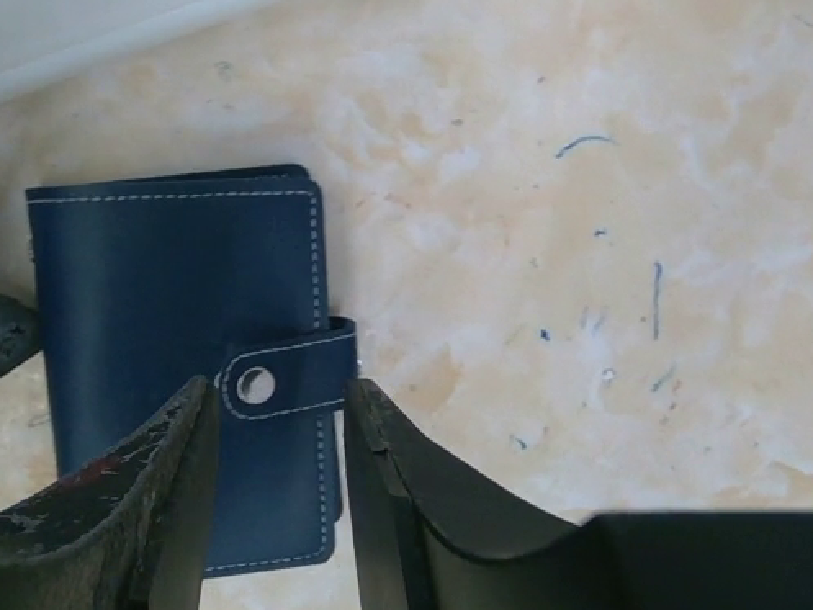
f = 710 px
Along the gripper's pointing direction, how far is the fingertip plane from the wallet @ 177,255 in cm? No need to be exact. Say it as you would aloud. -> Four centimetres.
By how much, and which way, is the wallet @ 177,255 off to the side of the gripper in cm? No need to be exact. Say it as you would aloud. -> Left: three centimetres.
